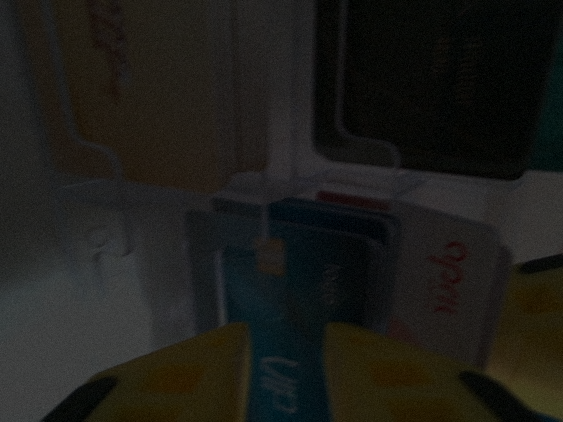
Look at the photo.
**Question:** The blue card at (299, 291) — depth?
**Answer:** Around 92mm.

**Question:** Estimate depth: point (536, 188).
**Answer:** Around 561mm.

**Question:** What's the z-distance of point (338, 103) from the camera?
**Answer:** Around 96mm.

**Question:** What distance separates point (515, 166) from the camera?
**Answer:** Around 77mm.

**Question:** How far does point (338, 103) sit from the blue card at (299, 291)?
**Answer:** Around 53mm.

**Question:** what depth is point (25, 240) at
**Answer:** Around 93mm.

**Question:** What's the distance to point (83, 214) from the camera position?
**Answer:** Around 102mm.

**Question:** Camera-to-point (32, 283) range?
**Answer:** Around 97mm.

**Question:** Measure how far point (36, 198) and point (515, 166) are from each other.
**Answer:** Around 120mm.

